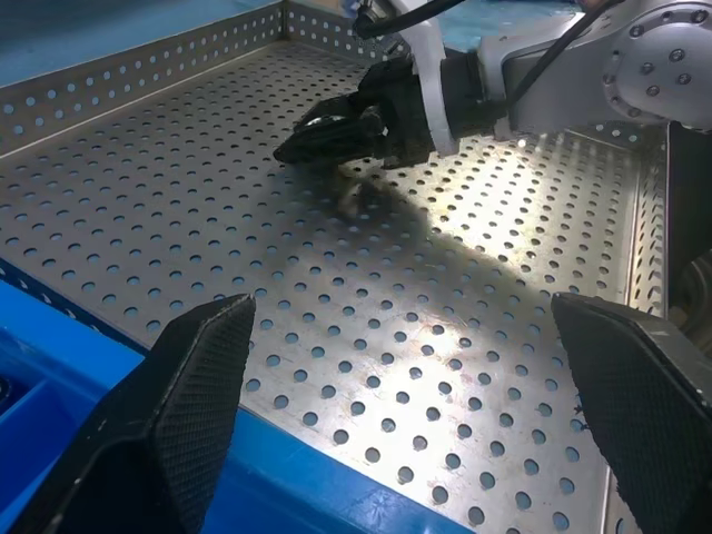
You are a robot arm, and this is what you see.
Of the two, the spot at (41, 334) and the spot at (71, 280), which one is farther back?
The spot at (71, 280)

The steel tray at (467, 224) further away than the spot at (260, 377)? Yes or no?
Yes

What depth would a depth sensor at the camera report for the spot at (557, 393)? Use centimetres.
21.2 centimetres

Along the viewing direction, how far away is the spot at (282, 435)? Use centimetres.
11.8 centimetres

